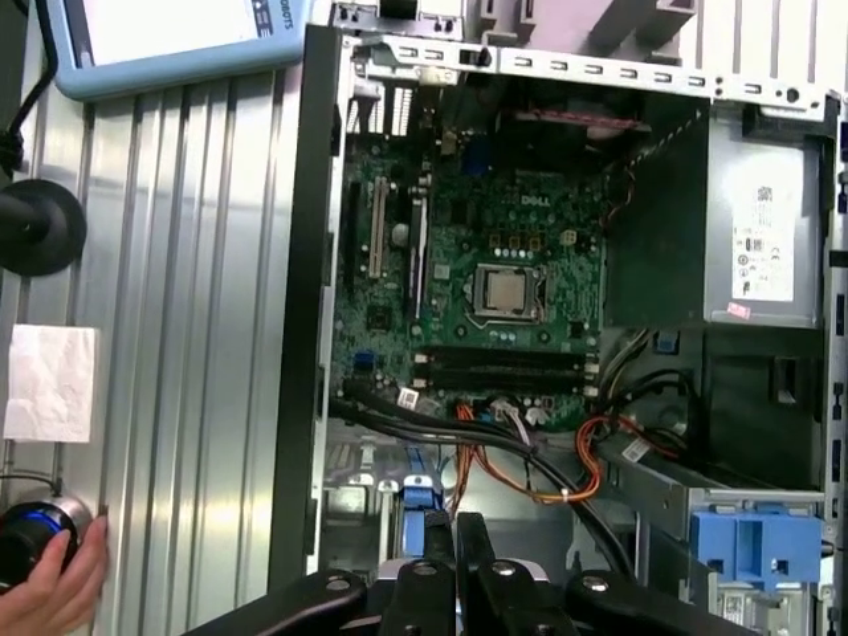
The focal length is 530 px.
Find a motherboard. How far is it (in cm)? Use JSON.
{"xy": [472, 265], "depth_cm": 46.2}
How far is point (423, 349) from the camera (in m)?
0.45
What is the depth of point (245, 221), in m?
0.46
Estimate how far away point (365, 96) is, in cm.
35.6
